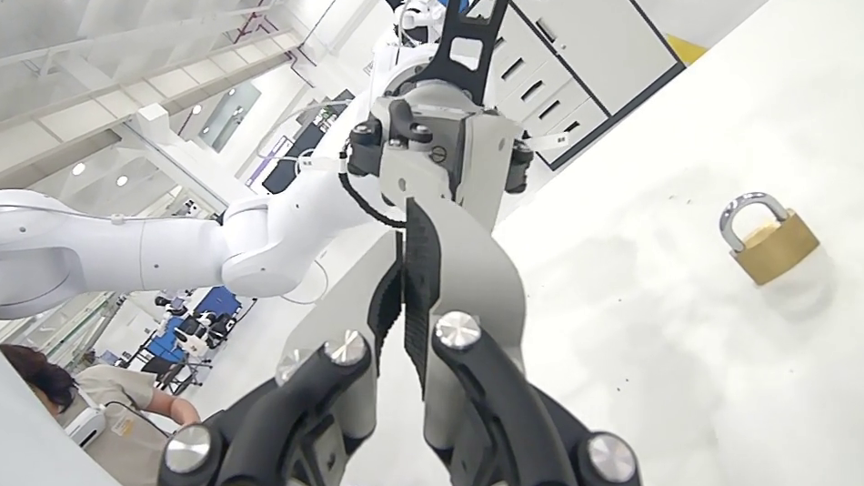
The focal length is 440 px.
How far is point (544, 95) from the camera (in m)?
2.26
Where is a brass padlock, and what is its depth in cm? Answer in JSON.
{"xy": [780, 244], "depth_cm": 26.0}
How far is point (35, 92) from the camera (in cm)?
413.4
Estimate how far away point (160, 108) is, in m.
4.92
